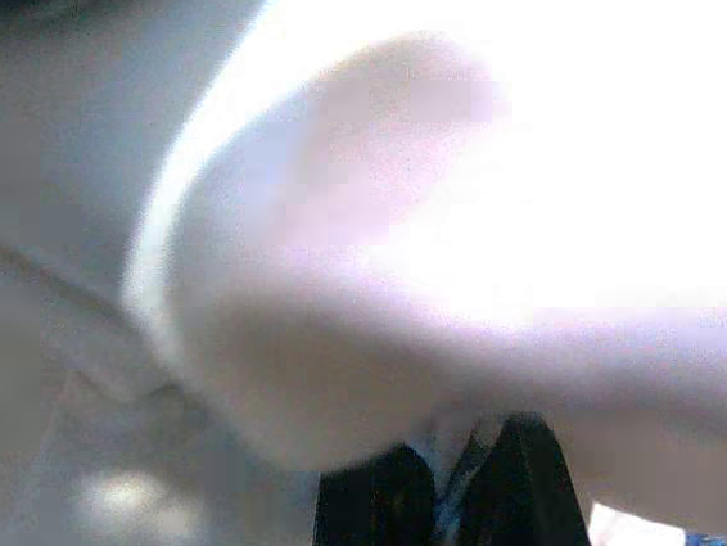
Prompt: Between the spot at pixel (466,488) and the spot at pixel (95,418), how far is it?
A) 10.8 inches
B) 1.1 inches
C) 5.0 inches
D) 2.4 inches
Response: D

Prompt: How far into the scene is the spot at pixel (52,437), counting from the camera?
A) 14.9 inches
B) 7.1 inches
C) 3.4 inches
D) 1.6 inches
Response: C

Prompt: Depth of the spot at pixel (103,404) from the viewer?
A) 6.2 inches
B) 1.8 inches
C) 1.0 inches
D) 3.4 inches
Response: D

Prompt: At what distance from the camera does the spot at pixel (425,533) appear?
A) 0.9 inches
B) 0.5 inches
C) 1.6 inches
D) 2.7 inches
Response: D

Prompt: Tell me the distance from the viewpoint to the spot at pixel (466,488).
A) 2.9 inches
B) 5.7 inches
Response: A

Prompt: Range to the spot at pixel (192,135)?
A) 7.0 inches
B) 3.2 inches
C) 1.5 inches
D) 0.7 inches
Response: B

